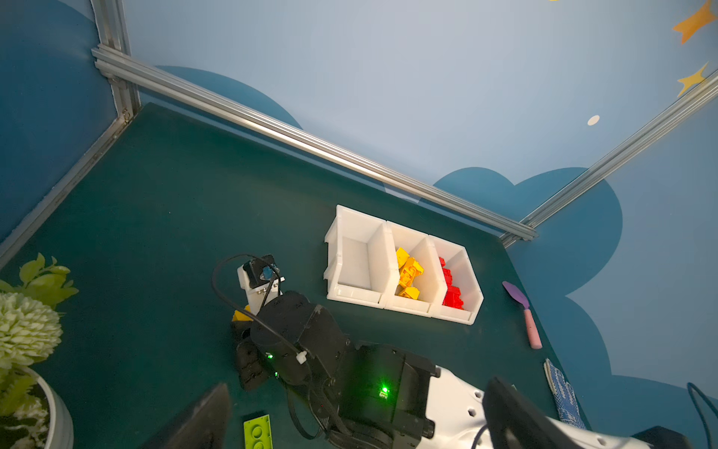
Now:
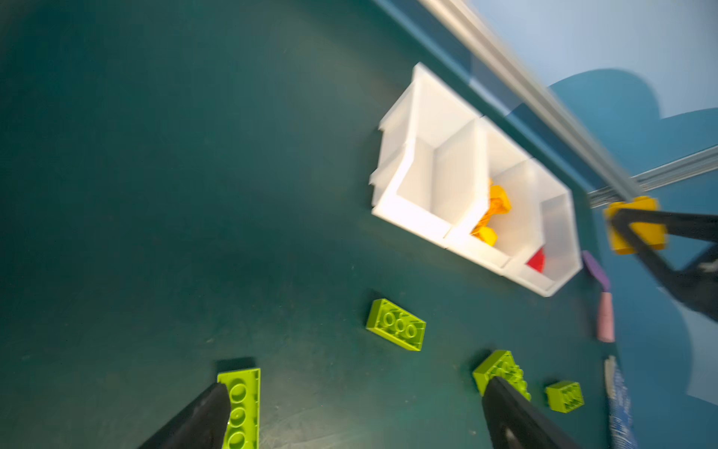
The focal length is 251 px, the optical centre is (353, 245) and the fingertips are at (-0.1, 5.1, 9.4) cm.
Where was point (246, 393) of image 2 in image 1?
[262, 432]
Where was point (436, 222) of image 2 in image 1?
[370, 294]
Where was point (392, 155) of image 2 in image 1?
[333, 259]
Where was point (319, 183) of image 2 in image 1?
[290, 287]
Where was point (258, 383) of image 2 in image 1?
[269, 426]
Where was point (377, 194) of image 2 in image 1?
[329, 285]
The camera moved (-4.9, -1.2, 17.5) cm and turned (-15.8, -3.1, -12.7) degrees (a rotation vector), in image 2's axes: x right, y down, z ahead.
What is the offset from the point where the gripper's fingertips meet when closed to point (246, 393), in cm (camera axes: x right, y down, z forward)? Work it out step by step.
In image 1: (262, 432)
Lens distortion: small, but non-square pixels can throw off triangulation
Depth: about 20.0 cm
Right of the camera: about -8.5 cm
Down from the camera: about 10.9 cm
Offset = (right, down, depth) - fingertips = (-8.5, 10.9, 20.0) - (-0.1, 5.1, 9.4) = (-8.4, 5.8, 10.6) cm
Is that point where the fingertips would close? no
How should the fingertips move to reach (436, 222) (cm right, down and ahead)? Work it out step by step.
In image 1: (370, 294)
Lens distortion: small
With the camera's turn undone = (370, 294) rotated by (15.8, 3.1, 12.7) degrees = (380, 229)
Shift in x = 380 - 436 = -56 px
Pixels from centre = 380 - 353 = 27 px
Depth = (focal length * move right - pixels from centre * move ahead) / shift = (251 * (-4.9) - 27 * 17.5) / (-56) = (-1229.9 - 472.5) / (-56) = -1702.4 / (-56) = 30.4 cm
Right of the camera: about 10.0 cm
Down from the camera: about -2.6 cm
Offset = (right, down, depth) - fingertips = (10.0, -2.6, 30.4) - (-0.1, 5.1, 9.4) = (10.1, -7.7, 21.0) cm
Is that point where the fingertips would close? no
